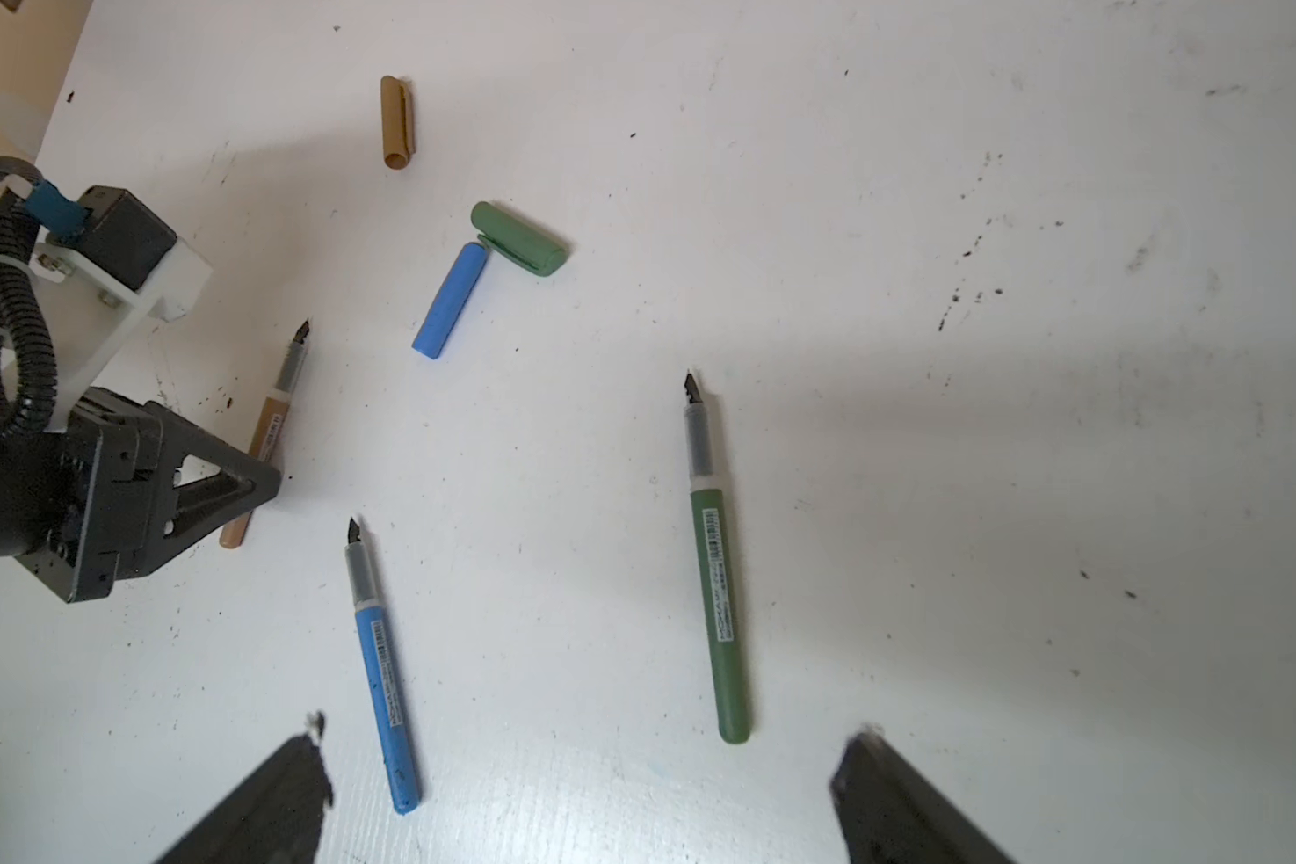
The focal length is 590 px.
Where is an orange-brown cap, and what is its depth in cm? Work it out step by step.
Location: (398, 120)
Endpoints: (396, 78), (400, 170)
Size in the image = √((400 − 396)² + (170 − 78)²) = 92 px
Actual size ≈ 5.5 cm
Depth = focal length × actual size / size in the image = 590 × 5.5 / 92 = 35.3 cm
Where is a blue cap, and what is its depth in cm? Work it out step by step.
Location: (448, 304)
Endpoints: (423, 354), (479, 243)
Size in the image = √((479 − 423)² + (354 − 243)²) = 124 px
Actual size ≈ 5.9 cm
Depth = focal length × actual size / size in the image = 590 × 5.9 / 124 = 28.1 cm
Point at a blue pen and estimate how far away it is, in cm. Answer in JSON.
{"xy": [382, 660], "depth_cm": 25.8}
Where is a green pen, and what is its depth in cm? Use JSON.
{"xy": [717, 578], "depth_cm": 20.6}
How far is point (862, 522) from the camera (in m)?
0.201
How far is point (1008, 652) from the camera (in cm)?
17.7
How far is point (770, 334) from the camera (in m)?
0.230
